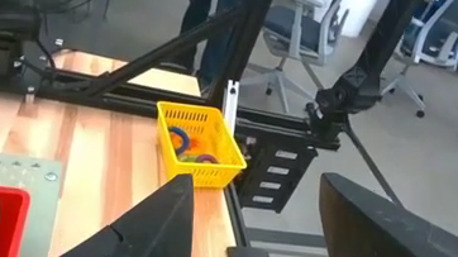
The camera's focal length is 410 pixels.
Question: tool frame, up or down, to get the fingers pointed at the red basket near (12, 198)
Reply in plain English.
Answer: In the tool frame, the vertical direction toward the red basket near (12, 198) is down.

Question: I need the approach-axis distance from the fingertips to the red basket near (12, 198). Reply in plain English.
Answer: Projected onto the approach axis, the distance from the fingertips to the red basket near (12, 198) comes to 5.2 in.

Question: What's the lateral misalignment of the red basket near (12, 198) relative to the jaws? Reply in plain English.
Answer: Relative to the jaws, the side-to-side position of the red basket near (12, 198) is 5.8 in to the left.

